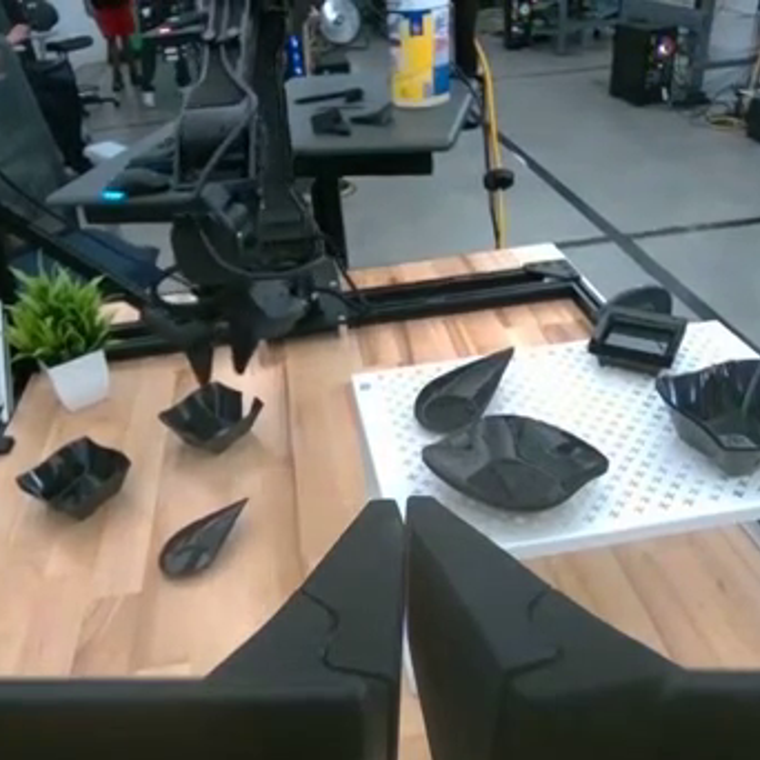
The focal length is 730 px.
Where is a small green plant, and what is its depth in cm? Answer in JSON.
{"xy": [58, 330], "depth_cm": 78.7}
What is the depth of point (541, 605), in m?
0.071
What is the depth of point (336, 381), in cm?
84.2
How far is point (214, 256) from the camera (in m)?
0.605
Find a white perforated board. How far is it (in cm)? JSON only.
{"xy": [661, 496], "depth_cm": 44.6}
